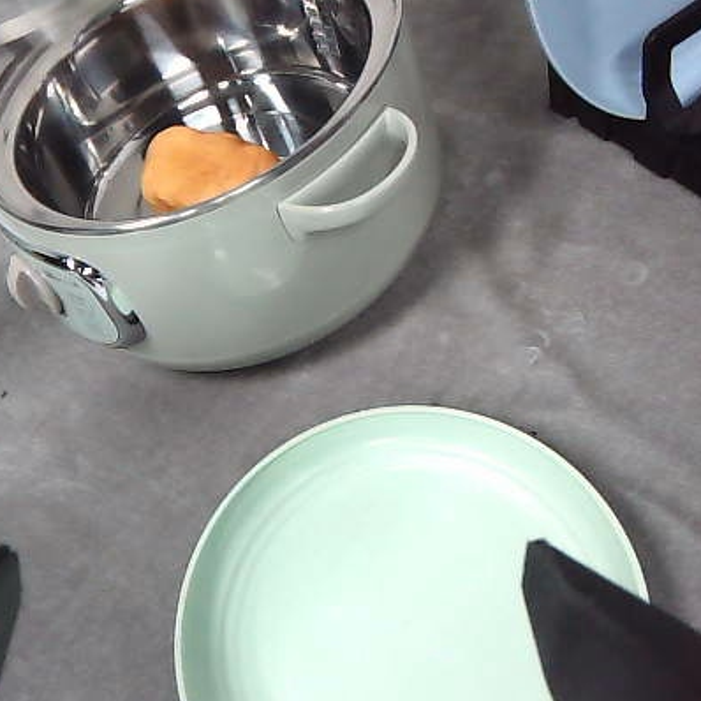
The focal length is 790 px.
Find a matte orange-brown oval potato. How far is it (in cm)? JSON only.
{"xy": [192, 168], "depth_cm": 42.7}
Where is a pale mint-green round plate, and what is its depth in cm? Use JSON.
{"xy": [356, 663], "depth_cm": 35.0}
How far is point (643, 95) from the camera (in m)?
0.43
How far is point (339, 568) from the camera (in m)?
0.38
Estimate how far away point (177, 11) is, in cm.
47.4
